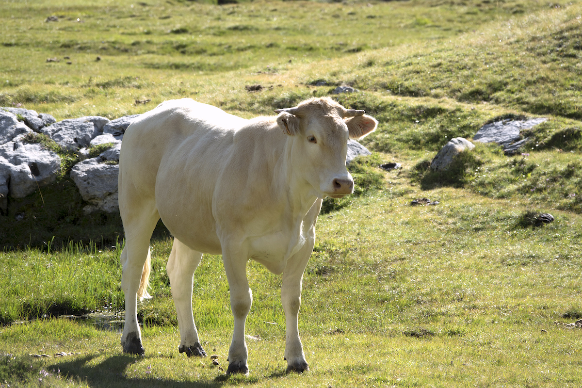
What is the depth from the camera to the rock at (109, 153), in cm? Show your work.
Opposite edges: (99, 155), (119, 155)
Real span parallel to the image plane ≈ 14.5 cm
Span in pixels = 119 − 99 = 20 px
Focal length ≈ 4290 px
Depth = focal length × real span / span in pixels = 4290 × 14.5 / 20 = 3110.2 cm
